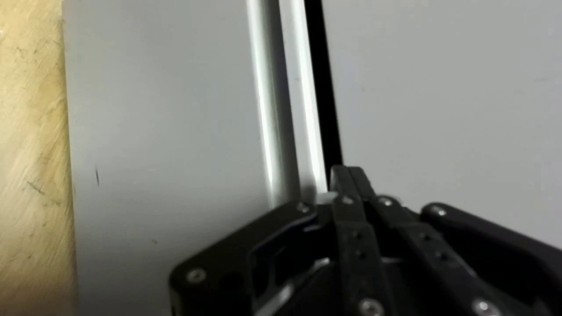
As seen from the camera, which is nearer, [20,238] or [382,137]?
[382,137]

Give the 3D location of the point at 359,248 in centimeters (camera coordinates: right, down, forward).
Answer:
(2.2, 2.6, 9.4)

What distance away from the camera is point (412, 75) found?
214 millimetres

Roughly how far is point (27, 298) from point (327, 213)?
0.374 m

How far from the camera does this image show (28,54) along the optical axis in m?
0.371

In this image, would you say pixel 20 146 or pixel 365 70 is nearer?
pixel 365 70

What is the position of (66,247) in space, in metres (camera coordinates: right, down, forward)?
(-0.250, 0.103, 0.372)

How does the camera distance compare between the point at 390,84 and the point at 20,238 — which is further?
the point at 20,238

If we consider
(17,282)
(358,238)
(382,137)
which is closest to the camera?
(358,238)

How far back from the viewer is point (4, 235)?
329 millimetres

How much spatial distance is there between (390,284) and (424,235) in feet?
0.080

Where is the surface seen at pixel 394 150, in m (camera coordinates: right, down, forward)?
(0.074, -0.005, 0.214)

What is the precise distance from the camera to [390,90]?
0.218 metres

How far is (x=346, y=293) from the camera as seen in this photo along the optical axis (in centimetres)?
7.8

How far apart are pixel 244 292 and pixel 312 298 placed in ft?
0.058

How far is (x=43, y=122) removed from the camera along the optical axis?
1.223 feet

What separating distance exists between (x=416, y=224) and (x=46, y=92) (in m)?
0.434

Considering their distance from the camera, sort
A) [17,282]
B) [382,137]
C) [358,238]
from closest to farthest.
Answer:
[358,238] → [382,137] → [17,282]

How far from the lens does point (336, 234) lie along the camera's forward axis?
0.105 metres

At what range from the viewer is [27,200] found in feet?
1.147

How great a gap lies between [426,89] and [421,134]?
3.0cm

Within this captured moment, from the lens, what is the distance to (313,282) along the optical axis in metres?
0.090
